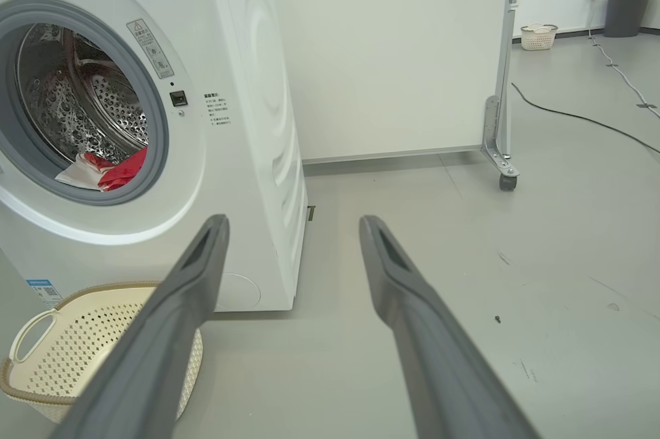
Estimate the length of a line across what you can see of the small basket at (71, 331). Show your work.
True size ≈ 23.9 cm
Edges: (22, 401), (105, 285)
Size in pixels = √((105 - 22)² + (401 - 285)²) = 143 px
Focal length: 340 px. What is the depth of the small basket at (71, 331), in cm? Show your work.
Depth = focal length × true size / size in pixels = 340 × 23.9 / 143 = 56.8 cm
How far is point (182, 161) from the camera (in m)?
0.545
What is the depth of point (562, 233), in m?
0.789
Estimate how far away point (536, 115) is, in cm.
138.9
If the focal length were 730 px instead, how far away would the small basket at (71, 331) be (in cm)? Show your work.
Depth = focal length × true size / size in pixels = 730 × 23.9 / 143 = 122.0 cm
